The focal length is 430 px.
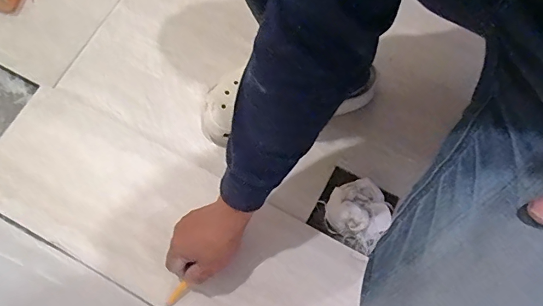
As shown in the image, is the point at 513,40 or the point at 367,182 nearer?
the point at 513,40

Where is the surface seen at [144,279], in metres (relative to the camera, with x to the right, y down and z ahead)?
(-0.180, 0.180, 0.604)

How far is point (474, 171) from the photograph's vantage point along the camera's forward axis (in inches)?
12.43

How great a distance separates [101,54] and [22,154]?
0.676 ft

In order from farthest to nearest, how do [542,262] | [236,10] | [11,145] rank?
[236,10] > [11,145] > [542,262]

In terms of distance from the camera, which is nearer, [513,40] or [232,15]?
[513,40]

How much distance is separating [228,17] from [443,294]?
0.588m

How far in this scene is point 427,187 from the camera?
33.4 centimetres

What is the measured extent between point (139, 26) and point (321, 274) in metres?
0.519

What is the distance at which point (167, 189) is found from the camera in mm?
628

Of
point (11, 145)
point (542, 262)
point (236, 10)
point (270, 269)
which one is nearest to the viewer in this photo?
point (542, 262)

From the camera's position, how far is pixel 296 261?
60.2cm

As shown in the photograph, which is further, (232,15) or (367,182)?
(232,15)

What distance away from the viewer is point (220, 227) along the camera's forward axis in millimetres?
508

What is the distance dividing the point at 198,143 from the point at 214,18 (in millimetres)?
227

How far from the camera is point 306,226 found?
2.031ft

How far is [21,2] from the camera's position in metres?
0.748

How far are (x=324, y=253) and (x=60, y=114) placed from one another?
466 mm

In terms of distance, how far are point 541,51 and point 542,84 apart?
1.05 inches

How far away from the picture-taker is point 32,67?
0.707 m

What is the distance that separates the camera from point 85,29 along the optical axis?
0.734 meters

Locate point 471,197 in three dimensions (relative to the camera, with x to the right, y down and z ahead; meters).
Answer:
(0.143, 0.031, 0.305)

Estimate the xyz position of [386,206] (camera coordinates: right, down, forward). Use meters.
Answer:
(0.163, 0.076, 0.605)
